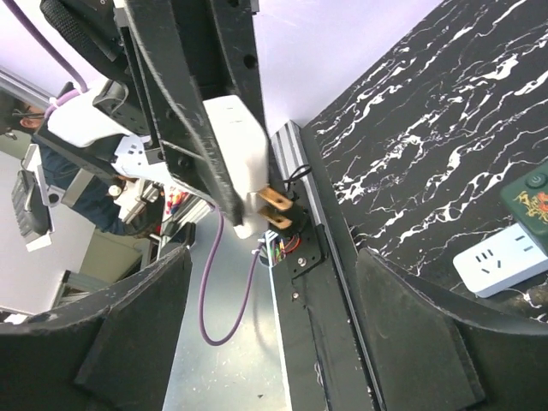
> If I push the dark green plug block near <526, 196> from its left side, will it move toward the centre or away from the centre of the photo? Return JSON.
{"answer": "away from the centre"}
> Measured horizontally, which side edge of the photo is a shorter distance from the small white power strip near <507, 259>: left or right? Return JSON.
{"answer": "right"}
